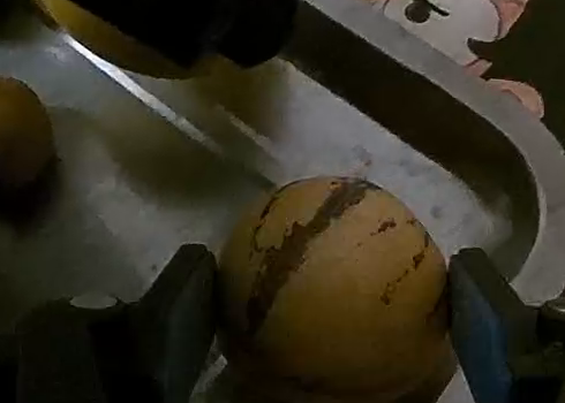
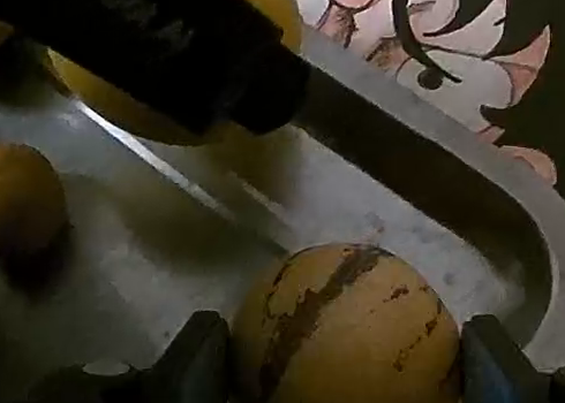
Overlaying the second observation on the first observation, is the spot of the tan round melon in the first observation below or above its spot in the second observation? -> above
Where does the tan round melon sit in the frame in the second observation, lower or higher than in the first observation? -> lower
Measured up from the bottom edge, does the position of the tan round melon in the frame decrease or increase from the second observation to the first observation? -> increase
